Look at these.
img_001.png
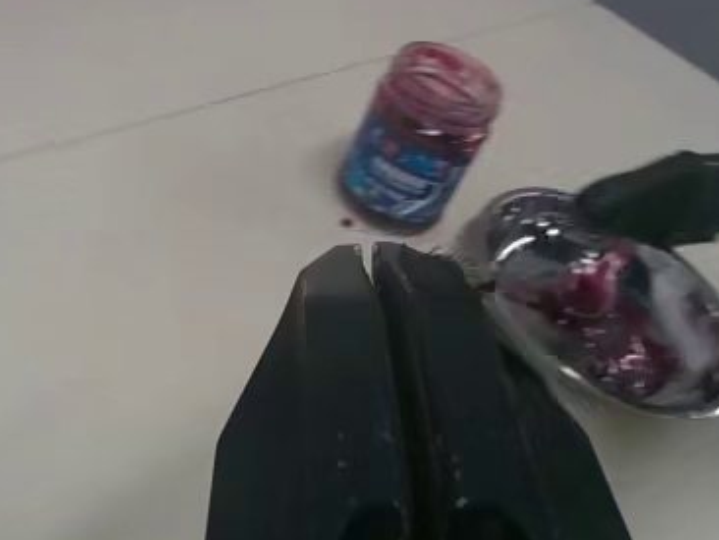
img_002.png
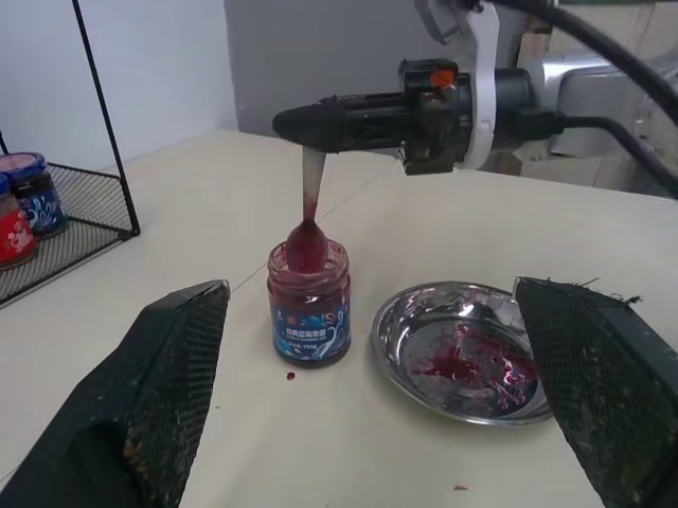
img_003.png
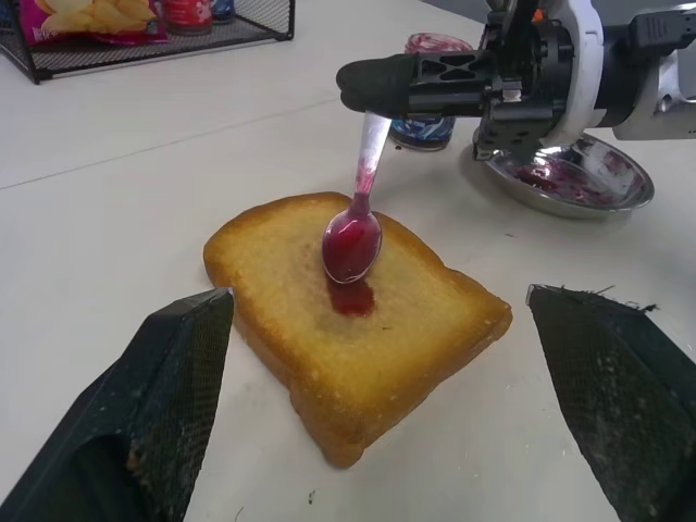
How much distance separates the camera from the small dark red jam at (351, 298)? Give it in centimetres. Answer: 19.9 cm
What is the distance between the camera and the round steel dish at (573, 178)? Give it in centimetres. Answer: 35.8 cm
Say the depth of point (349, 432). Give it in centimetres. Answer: 15.5 cm
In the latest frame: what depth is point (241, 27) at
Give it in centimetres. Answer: 56.3 cm
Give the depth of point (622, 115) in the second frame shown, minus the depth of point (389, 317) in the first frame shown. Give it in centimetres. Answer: 13.2 cm
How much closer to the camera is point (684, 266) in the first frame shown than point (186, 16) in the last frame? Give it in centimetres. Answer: 8.5 cm
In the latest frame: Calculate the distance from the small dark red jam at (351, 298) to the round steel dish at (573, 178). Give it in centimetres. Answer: 26.0 cm
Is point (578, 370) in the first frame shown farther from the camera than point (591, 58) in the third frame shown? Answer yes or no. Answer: yes
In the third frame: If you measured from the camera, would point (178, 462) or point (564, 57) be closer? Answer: point (178, 462)
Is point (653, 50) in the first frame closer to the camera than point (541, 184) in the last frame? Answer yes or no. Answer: no
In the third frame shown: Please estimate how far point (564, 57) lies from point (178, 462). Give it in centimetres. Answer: 21.9 cm
